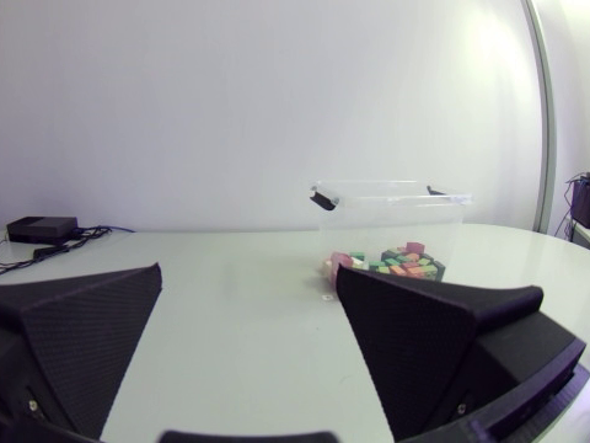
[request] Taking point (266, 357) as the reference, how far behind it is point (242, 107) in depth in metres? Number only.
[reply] 0.395
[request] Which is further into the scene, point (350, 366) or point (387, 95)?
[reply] point (387, 95)
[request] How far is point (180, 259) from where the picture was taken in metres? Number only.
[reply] 0.590
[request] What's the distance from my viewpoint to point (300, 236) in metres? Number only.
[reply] 0.771
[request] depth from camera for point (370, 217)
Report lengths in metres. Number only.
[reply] 0.408
